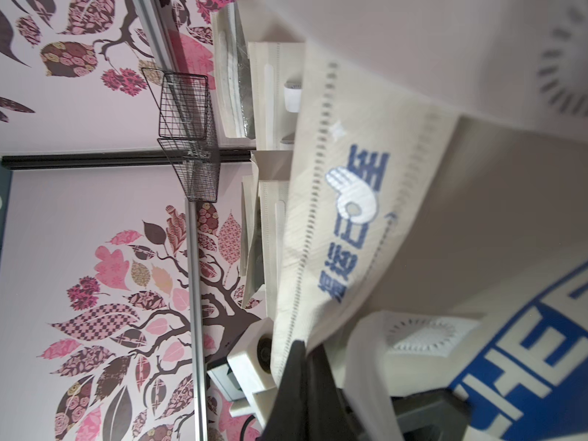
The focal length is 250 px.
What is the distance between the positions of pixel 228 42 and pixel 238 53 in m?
0.021

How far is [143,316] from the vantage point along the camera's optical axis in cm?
73.5

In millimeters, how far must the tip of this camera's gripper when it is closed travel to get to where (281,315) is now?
16

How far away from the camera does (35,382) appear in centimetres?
66.3

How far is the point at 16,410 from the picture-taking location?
0.646 metres

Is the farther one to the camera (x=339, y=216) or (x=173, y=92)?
(x=173, y=92)

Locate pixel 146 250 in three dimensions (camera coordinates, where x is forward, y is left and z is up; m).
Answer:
(0.771, 0.446, -0.082)

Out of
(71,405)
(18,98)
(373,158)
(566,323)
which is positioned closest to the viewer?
(373,158)

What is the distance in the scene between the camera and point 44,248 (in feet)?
2.382

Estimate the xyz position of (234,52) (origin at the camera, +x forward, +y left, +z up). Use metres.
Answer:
(0.319, 0.077, 0.205)

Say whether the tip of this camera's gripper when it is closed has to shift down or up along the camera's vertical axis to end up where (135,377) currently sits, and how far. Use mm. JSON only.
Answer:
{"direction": "down", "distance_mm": 349}

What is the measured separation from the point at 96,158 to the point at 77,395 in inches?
23.93

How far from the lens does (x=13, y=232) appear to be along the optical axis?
0.722 meters

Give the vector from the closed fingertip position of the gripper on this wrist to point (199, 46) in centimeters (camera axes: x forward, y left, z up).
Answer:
(41.4, 20.1, 38.5)

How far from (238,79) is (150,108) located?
40.8 cm

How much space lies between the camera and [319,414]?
0.201 ft

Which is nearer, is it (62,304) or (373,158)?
(373,158)

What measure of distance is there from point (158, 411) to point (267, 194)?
2.485ft

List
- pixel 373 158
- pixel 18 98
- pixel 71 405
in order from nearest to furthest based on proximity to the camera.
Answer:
1. pixel 373 158
2. pixel 18 98
3. pixel 71 405

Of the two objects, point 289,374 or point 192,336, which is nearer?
point 289,374

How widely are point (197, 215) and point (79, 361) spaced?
0.459m

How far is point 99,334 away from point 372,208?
35.29 inches

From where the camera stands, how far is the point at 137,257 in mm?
763

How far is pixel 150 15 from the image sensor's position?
1.347 feet

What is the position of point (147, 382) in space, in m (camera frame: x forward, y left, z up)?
(0.707, 0.400, -0.412)

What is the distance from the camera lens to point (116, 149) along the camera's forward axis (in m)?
0.772

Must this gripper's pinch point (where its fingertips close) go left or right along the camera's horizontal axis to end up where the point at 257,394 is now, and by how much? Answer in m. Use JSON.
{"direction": "left", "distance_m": 0.026}
